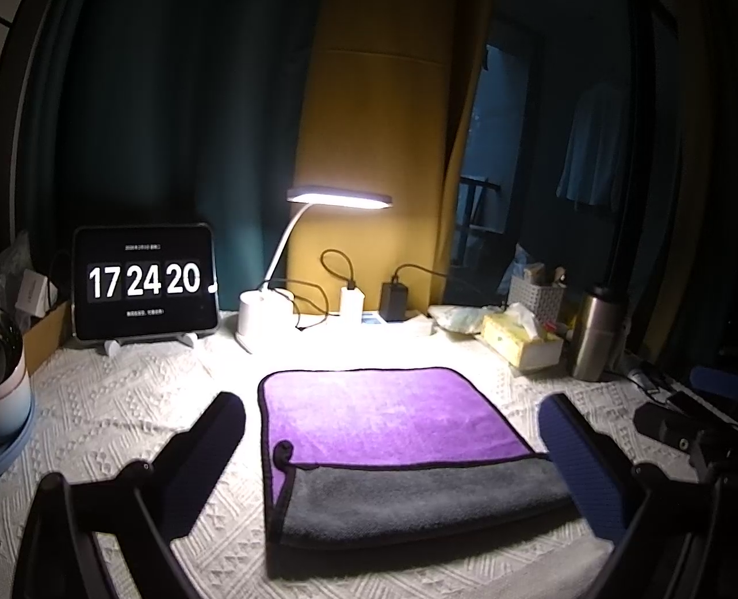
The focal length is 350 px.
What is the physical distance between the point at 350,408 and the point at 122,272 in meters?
0.407

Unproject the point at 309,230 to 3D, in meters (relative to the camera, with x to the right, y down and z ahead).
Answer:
(-0.106, -0.123, 0.612)

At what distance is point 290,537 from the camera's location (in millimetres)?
218

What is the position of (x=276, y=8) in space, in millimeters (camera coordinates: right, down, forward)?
(-168, -500, 438)

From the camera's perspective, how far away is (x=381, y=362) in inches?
21.73

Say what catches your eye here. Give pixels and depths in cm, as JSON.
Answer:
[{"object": "lamp", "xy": [340, 199], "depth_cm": 42.7}]

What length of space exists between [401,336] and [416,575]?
1.520 ft

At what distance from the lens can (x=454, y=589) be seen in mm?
198

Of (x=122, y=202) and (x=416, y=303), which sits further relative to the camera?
(x=416, y=303)

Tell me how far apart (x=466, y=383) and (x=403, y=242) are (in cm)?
28.3

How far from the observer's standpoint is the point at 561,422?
0.091m

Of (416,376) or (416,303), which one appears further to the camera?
(416,303)

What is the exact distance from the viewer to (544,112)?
3.641 ft

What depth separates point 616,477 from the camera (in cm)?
6.2

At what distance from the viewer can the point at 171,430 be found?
1.054ft

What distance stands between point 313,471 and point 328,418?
0.316 feet

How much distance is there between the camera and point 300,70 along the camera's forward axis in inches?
19.94

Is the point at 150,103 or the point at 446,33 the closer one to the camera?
the point at 150,103
